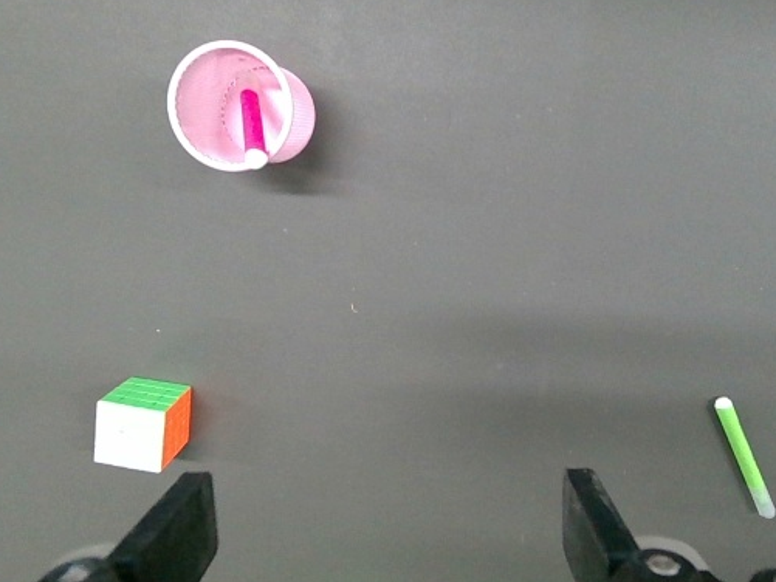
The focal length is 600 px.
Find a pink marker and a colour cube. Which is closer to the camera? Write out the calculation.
Pink marker: at (257, 157), depth ~ 41.8 cm
Colour cube: at (143, 417), depth ~ 52.1 cm
Comparison: 41.8 < 52.1
Closer: pink marker
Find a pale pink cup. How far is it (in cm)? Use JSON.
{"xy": [209, 79], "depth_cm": 46.0}
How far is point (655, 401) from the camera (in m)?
0.564
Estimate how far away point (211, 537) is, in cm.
15.3
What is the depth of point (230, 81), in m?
0.480
